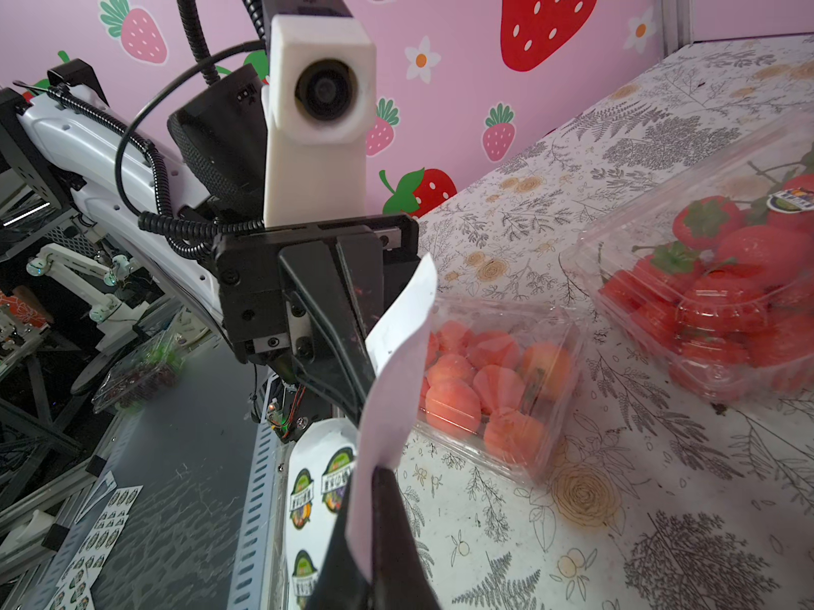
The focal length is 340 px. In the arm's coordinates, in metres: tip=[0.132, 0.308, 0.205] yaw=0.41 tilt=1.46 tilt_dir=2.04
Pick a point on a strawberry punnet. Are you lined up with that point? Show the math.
Strawberry punnet: pixel (732, 295)
Spot straight below the gripper: below the picture
Offset right in the picture ≈ 0.184 m
Offset up in the picture ≈ 0.125 m
Picture right, in the arm's axes = (cos(yaw), sin(yaw)) = (cos(0.41), sin(0.41)) = (0.917, 0.399)
Picture up, in the arm's axes = (-sin(yaw), cos(yaw)) = (-0.399, 0.917)
Move = offset right * picture right + offset up * picture up = 0.184 * (0.917, 0.399) + 0.125 * (-0.399, 0.917) = (0.119, 0.188) m
Goal = tip + move = (0.132, 0.308) + (0.119, 0.188) = (0.251, 0.496) m
Distance to move = sqrt(0.119^2 + 0.188^2) = 0.222 m
Lined up (within 0.02 m)? 0.222 >= 0.02, so no
